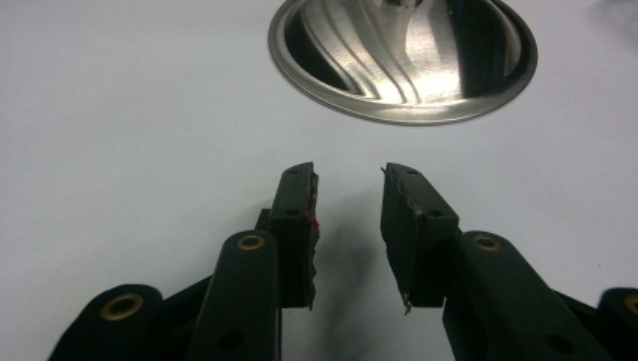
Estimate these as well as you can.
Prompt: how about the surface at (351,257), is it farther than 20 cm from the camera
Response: No

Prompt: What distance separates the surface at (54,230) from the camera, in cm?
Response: About 11.9 cm from the camera.

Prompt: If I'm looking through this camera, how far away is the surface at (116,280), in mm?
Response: Maybe 108 mm.

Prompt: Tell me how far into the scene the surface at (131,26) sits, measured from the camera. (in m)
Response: Around 0.196 m.

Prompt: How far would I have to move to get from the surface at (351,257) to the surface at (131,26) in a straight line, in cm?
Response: Somewhere around 19.2 cm.

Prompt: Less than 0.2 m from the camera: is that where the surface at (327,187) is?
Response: Yes

